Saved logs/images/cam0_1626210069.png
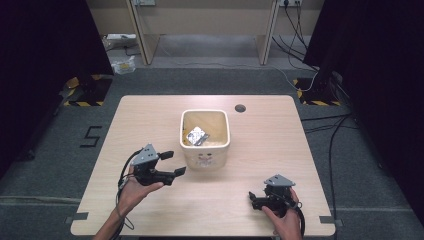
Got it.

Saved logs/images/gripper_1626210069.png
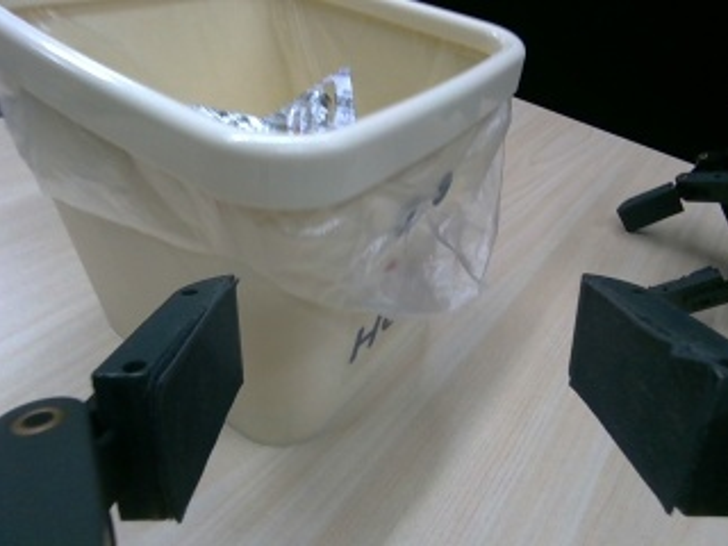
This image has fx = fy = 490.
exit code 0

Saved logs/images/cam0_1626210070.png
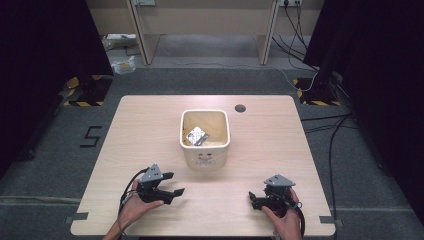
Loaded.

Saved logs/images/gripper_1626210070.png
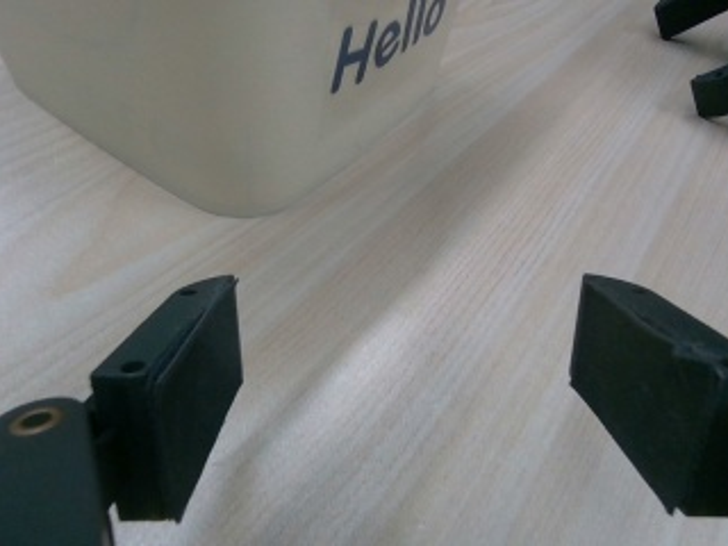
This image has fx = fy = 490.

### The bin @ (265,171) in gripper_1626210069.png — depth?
The bin @ (265,171) in gripper_1626210069.png appears at a camera distance of 11.2 centimetres.

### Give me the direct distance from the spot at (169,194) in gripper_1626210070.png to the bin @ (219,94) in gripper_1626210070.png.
The distance from the spot at (169,194) in gripper_1626210070.png to the bin @ (219,94) in gripper_1626210070.png is 5.3 centimetres.

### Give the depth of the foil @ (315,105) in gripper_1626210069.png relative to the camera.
The foil @ (315,105) in gripper_1626210069.png lies at roughly 19.2 centimetres from the camera.

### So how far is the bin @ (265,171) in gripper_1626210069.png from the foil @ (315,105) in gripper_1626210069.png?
As the crow flies, the bin @ (265,171) in gripper_1626210069.png to the foil @ (315,105) in gripper_1626210069.png is 9.1 centimetres.

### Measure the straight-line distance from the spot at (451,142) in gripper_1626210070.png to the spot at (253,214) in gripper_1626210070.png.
As the crow flies, the spot at (451,142) in gripper_1626210070.png to the spot at (253,214) in gripper_1626210070.png is 9.4 centimetres.

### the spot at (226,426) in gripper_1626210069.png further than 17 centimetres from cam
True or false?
True.

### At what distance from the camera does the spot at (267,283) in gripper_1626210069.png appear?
The estimated depth of the spot at (267,283) in gripper_1626210069.png from the camera is 14.1 centimetres.

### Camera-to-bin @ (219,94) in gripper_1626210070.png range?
The depth of the bin @ (219,94) in gripper_1626210070.png is 12.9 centimetres.

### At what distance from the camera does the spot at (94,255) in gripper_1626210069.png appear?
The range from the camera to the spot at (94,255) in gripper_1626210069.png is 20.6 centimetres.

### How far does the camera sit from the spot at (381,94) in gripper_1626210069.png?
The distance between the lens and the spot at (381,94) in gripper_1626210069.png is 25.4 centimetres.

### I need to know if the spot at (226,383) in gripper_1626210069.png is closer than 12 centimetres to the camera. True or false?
True.

